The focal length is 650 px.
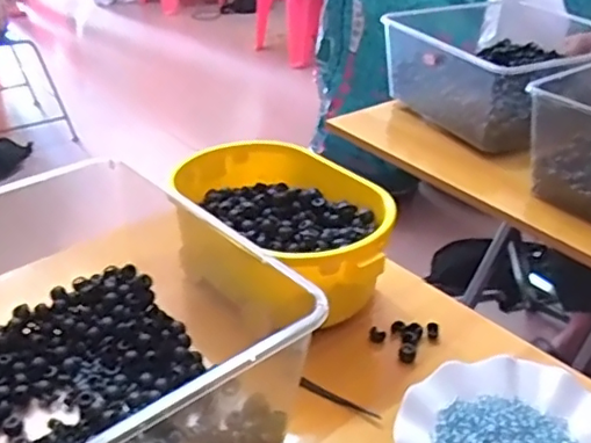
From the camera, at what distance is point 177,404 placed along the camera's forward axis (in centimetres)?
35.6

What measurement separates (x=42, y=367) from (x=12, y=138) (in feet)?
5.497

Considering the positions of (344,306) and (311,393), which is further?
(344,306)

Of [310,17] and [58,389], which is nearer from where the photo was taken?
[58,389]

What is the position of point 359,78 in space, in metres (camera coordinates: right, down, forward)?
(0.157, -0.352, 1.597)

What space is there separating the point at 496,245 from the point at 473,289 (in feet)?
0.387

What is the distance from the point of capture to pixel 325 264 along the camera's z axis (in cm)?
54.3

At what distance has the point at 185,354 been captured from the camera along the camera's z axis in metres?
0.553

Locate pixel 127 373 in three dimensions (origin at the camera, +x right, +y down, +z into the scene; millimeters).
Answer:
(-141, 128, 546)

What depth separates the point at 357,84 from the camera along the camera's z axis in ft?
5.260

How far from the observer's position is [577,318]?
1358 mm

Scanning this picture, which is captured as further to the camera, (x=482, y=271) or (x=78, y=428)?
(x=482, y=271)

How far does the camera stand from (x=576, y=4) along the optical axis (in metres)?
1.753

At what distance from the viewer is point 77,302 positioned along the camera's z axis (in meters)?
0.597

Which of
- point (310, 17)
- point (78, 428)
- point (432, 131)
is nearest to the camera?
point (78, 428)

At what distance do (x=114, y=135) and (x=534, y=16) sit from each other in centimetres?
139.8

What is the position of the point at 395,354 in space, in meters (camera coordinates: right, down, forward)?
(0.091, 0.121, 0.592)

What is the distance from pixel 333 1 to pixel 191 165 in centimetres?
100.7

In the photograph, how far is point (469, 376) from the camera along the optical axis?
535 mm

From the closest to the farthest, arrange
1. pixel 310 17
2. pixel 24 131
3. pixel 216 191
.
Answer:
pixel 216 191 → pixel 24 131 → pixel 310 17

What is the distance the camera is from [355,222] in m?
0.637

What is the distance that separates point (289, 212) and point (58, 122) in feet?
5.545

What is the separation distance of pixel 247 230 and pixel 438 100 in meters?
0.548
